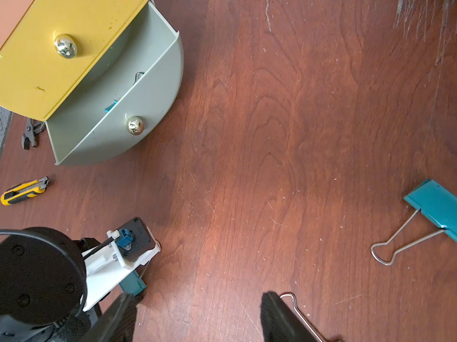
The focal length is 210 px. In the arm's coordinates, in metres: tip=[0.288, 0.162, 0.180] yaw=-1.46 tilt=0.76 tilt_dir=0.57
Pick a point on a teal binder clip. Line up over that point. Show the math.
Teal binder clip: pixel (447, 207)
Where the gripper would land: (258, 260)
Error right in the image: about 0.167 m
Error up in the image: about 0.052 m
Image right, in the arm's axes = (cos(yaw), sin(yaw)) = (cos(-1.46), sin(-1.46)) = (0.111, -0.994)
Image up, in the arm's axes = (-sin(yaw), cos(yaw)) = (0.994, 0.111)
Move = error right * image right + error up * image up = 0.167 * (0.111, -0.994) + 0.052 * (0.994, 0.111) = (0.070, -0.160) m
Goal = tip + move = (0.288, 0.162) + (0.070, -0.160) = (0.358, 0.002) m
Distance to move = sqrt(0.070^2 + (-0.160)^2) = 0.175 m
Lined up to begin with (within 0.02 m)? 0.175 >= 0.02, so no
